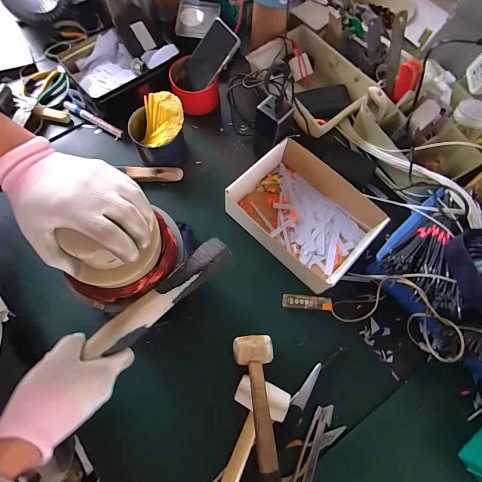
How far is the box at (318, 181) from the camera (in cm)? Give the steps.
Edges: (252, 164), (357, 259)
Physical size parallel to the image plane ~ 26.3 cm
Size in the image = sqrt((357 - 252)**2 + (259 - 164)**2) = 142 px
Focal length ~ 300 px
Distance from the camera = focal length * physical size / size in the image = 300 * 26.3 / 142 = 55.6 cm
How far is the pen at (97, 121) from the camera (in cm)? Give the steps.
Edges: (63, 103), (122, 136)
Physical size parallel to the image plane ~ 14.3 cm
Size in the image = sqrt((122 - 63)**2 + (136 - 103)**2) = 68 px
Distance from the camera = focal length * physical size / size in the image = 300 * 14.3 / 68 = 63.1 cm
